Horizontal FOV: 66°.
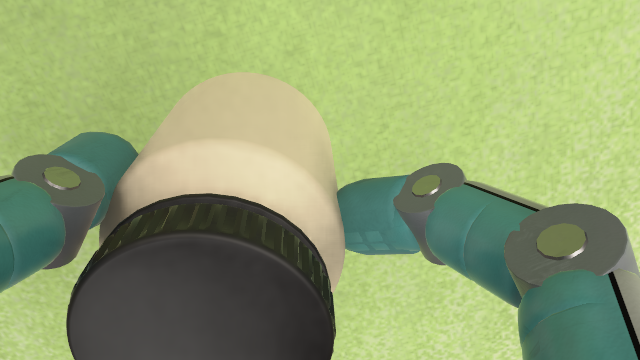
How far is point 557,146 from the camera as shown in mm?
302

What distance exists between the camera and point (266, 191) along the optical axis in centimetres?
9.8

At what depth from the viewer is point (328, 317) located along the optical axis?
8.7 cm

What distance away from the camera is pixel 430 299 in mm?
353

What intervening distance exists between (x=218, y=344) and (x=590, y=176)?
296 millimetres

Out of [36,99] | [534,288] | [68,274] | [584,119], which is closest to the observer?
[534,288]

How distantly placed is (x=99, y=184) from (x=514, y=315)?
339mm

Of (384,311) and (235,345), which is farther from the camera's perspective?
(384,311)

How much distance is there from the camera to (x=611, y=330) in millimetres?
61

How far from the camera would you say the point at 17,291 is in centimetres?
33.1

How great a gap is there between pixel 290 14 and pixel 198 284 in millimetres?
205

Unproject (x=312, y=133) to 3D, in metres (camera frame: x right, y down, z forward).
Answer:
(-0.002, -0.012, 0.132)

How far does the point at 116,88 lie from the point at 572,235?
25.5cm

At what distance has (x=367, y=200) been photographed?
112 mm

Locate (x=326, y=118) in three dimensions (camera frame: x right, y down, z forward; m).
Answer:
(0.004, -0.036, 0.287)

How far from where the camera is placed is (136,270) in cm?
8.1

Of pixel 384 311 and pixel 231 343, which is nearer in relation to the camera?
pixel 231 343

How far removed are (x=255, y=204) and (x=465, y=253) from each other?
0.04 metres

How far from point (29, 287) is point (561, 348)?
0.35 metres

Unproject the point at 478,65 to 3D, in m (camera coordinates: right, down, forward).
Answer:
(0.089, -0.064, 0.277)

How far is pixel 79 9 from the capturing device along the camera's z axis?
9.96 inches

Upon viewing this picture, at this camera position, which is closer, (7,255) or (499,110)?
(7,255)

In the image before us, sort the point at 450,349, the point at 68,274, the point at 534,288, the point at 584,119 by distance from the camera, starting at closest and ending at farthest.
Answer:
1. the point at 534,288
2. the point at 584,119
3. the point at 68,274
4. the point at 450,349
